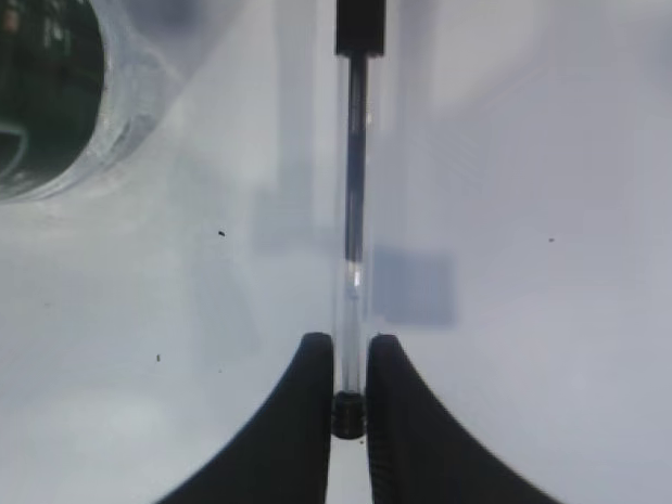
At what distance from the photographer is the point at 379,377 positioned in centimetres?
9.8

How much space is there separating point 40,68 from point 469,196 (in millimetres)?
108

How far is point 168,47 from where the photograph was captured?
0.15 meters

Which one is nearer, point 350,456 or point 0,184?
point 0,184

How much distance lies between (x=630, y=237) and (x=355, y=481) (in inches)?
4.20

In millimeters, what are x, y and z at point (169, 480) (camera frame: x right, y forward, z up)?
(-49, 162, -68)

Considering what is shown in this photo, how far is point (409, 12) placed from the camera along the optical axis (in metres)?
0.14

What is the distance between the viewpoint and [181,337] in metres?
0.16

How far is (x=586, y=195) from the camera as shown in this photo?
0.15 metres

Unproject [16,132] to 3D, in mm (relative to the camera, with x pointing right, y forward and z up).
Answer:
(-56, 95, 21)

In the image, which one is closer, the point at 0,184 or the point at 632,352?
the point at 0,184

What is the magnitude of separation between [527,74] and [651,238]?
2.32 inches

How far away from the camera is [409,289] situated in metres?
0.15

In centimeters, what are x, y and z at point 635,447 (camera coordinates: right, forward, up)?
(8.8, 16.0, -5.8)

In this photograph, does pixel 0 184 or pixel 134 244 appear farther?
pixel 134 244

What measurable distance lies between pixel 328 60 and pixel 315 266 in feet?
0.19

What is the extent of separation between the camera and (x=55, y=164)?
0.12m

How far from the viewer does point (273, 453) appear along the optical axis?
75 mm

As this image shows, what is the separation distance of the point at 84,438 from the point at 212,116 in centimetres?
10.1

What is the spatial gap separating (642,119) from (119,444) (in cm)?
17.6

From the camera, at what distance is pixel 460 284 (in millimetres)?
154
